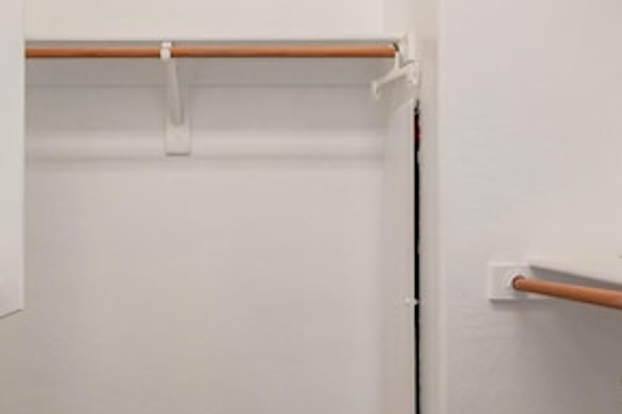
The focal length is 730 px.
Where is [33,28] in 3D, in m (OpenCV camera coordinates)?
(-0.87, -0.56, 2.22)

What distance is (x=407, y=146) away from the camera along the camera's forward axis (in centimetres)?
189

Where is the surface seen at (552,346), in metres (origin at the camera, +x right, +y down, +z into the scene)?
(0.54, 0.32, 1.70)

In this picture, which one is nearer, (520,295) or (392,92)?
(520,295)

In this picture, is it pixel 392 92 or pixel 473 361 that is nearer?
pixel 473 361

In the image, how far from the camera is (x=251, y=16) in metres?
2.31

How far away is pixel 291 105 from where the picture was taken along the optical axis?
2300 millimetres

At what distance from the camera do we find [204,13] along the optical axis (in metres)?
2.29

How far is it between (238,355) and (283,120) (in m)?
0.76

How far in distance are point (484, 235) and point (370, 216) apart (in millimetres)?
661

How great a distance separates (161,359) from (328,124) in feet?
2.99

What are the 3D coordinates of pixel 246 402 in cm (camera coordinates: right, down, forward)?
(-21, 62, 231)

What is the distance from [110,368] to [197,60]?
1.01 metres

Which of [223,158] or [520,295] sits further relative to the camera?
[223,158]

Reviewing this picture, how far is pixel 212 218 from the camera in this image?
90.2 inches

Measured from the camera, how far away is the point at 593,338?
1705 mm

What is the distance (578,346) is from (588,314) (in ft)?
0.25

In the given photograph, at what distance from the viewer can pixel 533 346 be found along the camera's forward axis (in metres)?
1.70

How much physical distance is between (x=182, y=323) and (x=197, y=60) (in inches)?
32.6

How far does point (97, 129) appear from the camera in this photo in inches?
88.4

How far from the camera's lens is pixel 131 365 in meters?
2.27
